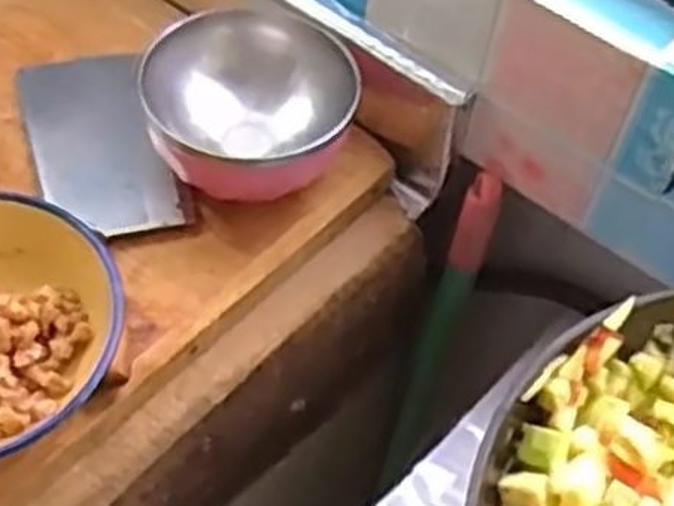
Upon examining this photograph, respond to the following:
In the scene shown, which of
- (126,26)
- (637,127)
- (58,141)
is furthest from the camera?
(126,26)

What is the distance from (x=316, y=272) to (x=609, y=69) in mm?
232

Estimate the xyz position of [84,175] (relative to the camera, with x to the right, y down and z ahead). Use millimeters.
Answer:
(-175, -54, 706)

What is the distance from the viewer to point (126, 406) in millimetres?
630

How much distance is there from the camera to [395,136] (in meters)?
0.78

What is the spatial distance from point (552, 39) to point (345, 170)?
171mm

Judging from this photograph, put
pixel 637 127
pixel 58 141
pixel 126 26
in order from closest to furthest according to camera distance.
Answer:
1. pixel 637 127
2. pixel 58 141
3. pixel 126 26

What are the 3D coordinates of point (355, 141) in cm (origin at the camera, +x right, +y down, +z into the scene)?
(1.3, -8.2, 75.4)

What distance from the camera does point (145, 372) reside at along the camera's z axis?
63.1cm

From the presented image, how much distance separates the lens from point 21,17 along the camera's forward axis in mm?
809

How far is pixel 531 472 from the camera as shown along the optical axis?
1.729ft

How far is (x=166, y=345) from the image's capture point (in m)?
0.64

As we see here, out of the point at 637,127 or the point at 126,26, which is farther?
the point at 126,26

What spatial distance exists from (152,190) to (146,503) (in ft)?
0.68

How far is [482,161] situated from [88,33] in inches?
12.96

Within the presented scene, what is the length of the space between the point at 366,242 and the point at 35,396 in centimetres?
26.1

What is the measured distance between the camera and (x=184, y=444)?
647mm

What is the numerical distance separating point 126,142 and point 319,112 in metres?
0.14

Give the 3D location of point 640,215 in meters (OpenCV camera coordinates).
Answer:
(0.230, -0.030, 0.812)

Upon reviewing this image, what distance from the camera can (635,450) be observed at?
0.53 m

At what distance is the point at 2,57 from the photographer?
0.78m
